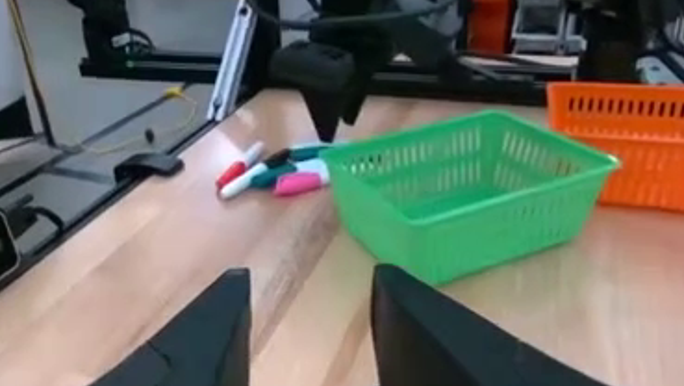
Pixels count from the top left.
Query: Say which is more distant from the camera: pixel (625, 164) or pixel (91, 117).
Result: pixel (91, 117)
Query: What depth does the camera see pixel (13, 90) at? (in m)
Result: approx. 2.39m
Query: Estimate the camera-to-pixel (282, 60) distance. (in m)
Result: approx. 0.45m
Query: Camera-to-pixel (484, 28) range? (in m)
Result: approx. 2.45m
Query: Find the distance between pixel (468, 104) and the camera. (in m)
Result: approx. 0.64m
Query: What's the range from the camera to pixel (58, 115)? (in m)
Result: approx. 2.78m
